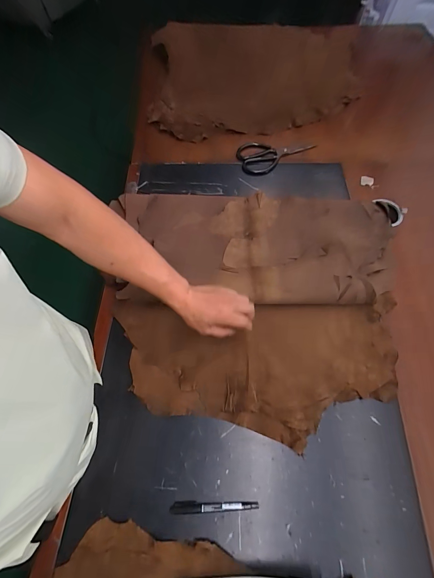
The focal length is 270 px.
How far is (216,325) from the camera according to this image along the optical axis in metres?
0.47

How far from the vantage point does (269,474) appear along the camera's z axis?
0.46m

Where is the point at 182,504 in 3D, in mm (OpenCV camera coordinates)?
(-56, 349, 438)

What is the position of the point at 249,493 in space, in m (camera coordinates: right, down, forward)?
(0.055, 0.340, 0.448)

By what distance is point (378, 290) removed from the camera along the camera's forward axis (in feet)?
2.02

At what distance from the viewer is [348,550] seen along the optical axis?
0.42 m

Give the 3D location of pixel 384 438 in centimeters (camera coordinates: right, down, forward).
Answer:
(30.1, 26.9, 48.5)

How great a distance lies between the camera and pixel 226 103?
3.255ft

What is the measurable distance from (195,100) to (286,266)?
0.86 m

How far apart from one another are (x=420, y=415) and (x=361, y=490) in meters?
0.18

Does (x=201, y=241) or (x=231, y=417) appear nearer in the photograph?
(x=231, y=417)

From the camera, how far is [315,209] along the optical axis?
64.4 cm

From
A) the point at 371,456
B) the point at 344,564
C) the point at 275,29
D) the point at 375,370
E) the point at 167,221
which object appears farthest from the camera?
the point at 275,29

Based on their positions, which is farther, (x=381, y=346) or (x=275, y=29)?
(x=275, y=29)

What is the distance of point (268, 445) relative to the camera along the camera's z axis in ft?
1.58

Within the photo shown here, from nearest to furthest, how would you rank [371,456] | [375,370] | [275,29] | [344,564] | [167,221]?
[344,564]
[371,456]
[375,370]
[167,221]
[275,29]

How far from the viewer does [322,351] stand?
1.765 ft

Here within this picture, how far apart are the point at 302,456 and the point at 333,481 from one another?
0.06 meters

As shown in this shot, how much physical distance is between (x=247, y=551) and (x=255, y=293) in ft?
1.39

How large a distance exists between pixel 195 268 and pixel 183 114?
0.60 m

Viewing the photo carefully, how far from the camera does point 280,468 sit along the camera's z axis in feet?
1.53

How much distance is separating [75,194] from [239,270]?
356 mm
